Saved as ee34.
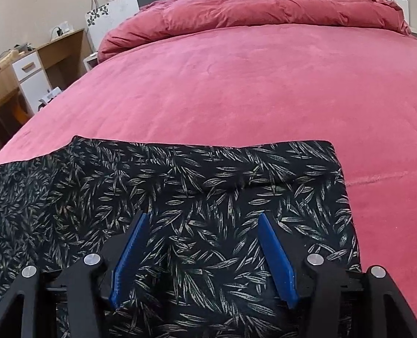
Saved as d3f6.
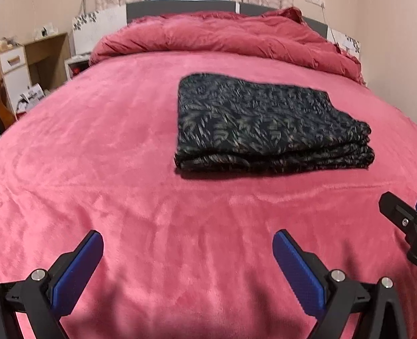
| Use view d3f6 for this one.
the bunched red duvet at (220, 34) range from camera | 35 in |
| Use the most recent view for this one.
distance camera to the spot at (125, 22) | 51 in |
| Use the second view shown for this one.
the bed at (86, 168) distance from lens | 8 in |
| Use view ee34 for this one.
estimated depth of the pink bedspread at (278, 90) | 12 in |
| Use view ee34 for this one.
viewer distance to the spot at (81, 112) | 16 in |
